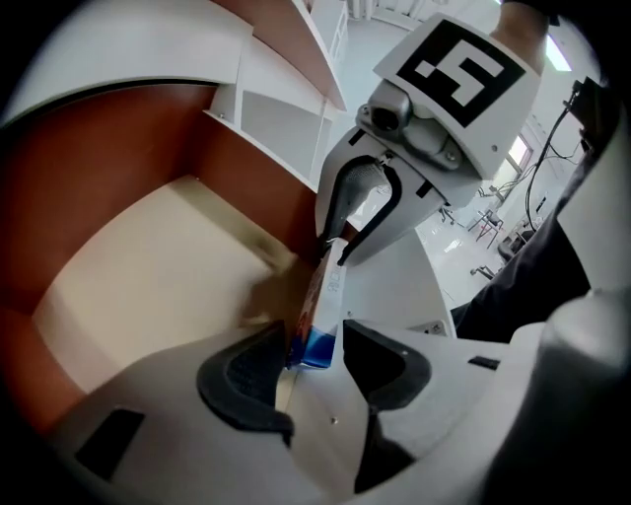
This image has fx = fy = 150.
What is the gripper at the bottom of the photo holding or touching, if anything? A small white, blue and red box is between its black-padded jaws.
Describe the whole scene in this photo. A wrist-level fisheye view shows a gripper with black pads near an open drawer that has reddish-brown sides and a pale bottom. A second gripper, with a black-and-white square marker on it, reaches in from above toward a small carton. Behind them is a bright room with white furniture and some equipment on the right.
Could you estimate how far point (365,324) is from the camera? Approximately 76 millimeters
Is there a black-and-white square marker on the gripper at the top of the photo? Yes, there is.
